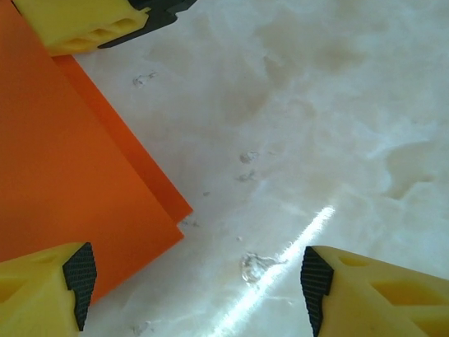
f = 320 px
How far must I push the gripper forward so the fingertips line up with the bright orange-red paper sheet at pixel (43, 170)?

Still 4.2 cm.

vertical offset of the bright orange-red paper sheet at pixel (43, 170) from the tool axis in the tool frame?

Shift 0.5 cm up to line up.

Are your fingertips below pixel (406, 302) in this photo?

No.

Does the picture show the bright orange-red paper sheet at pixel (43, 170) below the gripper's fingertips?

No.

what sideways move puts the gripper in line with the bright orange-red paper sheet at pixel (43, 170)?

Estimate: 6.3 cm left.

